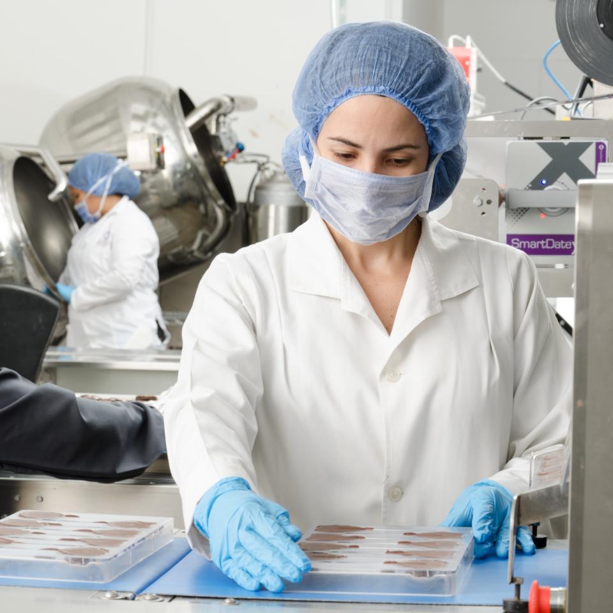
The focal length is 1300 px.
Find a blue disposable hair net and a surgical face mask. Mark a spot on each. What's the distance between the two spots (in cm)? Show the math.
Blue disposable hair net: at (392, 78), depth ≈ 165.1 cm
Surgical face mask: at (365, 199), depth ≈ 166.9 cm
Offset across the image ≈ 15.6 cm
Depth offset = 166.9 − 165.1 = 1.8 cm
Distance = √(offset across the image² + depth offset²) = √(15.6² + 1.8²) = 15.7 cm
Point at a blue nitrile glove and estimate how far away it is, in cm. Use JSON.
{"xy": [249, 536], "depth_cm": 137.0}
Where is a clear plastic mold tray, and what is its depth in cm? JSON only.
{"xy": [385, 559], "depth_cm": 138.9}
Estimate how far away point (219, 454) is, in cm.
151.5
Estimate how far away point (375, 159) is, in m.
1.648
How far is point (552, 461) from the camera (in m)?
1.318
